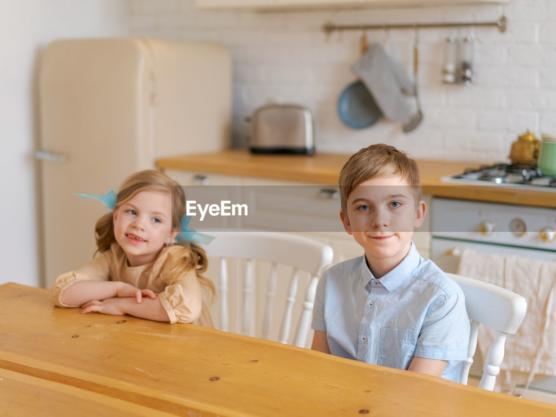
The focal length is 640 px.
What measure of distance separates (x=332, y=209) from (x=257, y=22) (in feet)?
3.83

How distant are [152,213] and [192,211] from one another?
0.93 meters

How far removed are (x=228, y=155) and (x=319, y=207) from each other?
0.63 metres

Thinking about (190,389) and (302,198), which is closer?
(190,389)

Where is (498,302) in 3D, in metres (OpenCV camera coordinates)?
(0.40, 0.17, 1.17)

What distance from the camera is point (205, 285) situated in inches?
58.7

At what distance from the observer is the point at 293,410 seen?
2.90 feet

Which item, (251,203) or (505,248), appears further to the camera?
(251,203)

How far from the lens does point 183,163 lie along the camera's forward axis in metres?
2.62

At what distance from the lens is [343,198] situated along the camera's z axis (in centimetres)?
133

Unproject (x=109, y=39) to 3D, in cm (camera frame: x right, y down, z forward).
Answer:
(-70, -70, 265)

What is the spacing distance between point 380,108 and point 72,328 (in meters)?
1.87

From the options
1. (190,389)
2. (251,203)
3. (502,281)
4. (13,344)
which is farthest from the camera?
(251,203)

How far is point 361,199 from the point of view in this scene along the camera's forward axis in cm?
126

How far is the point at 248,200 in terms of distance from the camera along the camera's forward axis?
8.35 feet

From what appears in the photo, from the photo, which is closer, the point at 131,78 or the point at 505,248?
the point at 505,248

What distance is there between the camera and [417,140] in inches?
108

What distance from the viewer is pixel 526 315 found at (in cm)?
203

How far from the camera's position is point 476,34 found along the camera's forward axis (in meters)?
2.58

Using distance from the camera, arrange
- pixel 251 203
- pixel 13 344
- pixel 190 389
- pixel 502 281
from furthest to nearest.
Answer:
pixel 251 203 > pixel 502 281 > pixel 13 344 > pixel 190 389

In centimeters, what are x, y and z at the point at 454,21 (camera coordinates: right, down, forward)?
(71, -75, 260)

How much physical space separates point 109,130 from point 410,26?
133 centimetres

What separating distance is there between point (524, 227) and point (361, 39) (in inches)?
46.3
